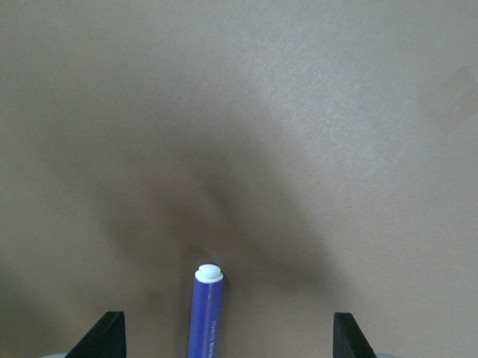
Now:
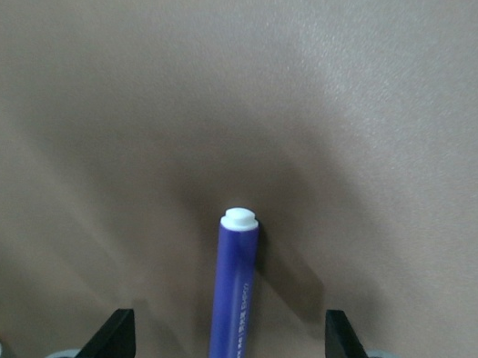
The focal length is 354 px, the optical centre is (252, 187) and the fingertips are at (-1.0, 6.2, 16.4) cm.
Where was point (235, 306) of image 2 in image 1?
[206, 340]
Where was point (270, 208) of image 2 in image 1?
[233, 262]
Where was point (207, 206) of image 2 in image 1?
[182, 252]
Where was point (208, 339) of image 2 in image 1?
out of view
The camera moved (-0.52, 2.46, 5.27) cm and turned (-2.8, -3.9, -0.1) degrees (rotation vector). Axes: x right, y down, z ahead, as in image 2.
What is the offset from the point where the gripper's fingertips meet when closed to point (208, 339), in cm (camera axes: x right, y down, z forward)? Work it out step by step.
In image 1: out of view, so can't triangulate
Depth ≈ 16.1 cm
Right of the camera = (x - centre x) × depth / focal length = (208 - 252) × 16.1 / 354 = -2.0 cm
Down from the camera = (y - centre y) × depth / focal length = (339 - 187) × 16.1 / 354 = 6.9 cm
From the fingertips = (right, down, depth) - fingertips = (-2.0, 6.9, 16.1) - (-1.0, 6.2, 16.4) = (-1.0, 0.7, -0.3) cm
Between the fingers? yes
